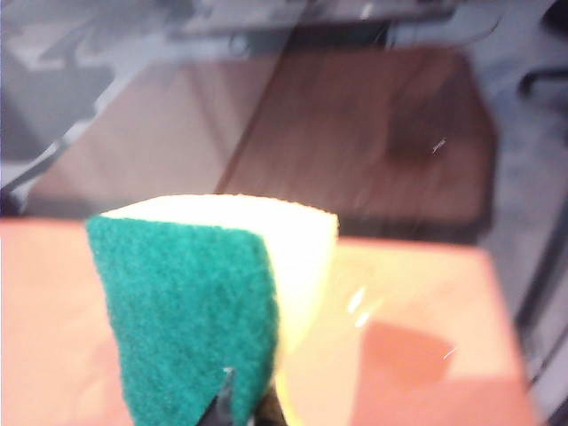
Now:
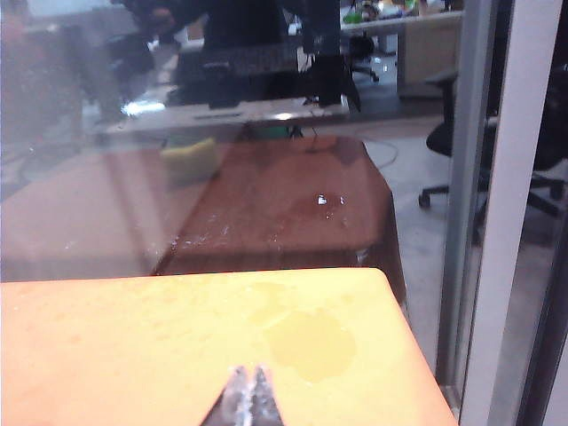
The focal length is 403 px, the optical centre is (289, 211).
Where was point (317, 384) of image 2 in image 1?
[410, 392]
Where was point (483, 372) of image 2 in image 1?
out of view
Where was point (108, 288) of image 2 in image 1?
hidden
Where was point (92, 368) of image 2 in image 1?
hidden
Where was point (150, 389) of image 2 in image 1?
hidden
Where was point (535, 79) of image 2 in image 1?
out of view
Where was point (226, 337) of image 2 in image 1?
[322, 322]
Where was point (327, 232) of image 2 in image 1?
[424, 196]
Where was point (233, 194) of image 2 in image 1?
[321, 129]
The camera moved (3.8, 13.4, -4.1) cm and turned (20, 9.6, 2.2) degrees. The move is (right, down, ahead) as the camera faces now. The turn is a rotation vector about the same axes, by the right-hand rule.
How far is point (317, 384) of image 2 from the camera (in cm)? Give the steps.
In image 1: (410, 392)
Lens distortion: small
Corrected for the turn = (410, 392) rotated by (-20, -9.6, -2.2) degrees = (371, 583)
Parallax in y = 583 − 384 = 199 px
Pixels from centre = 583 − 211 = 372 px
Depth = (focal length × move down − pixels from centre × move ahead) / parallax = (403 × 13.4 − 372 × (-4.1)) / 199 = (5400.2 − (-1525.2)) / 199 = 6925.4 / 199 = 34.8 cm
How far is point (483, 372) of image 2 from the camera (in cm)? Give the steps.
In image 1: out of view, so can't triangulate
Estimated depth ≈ 49.8 cm
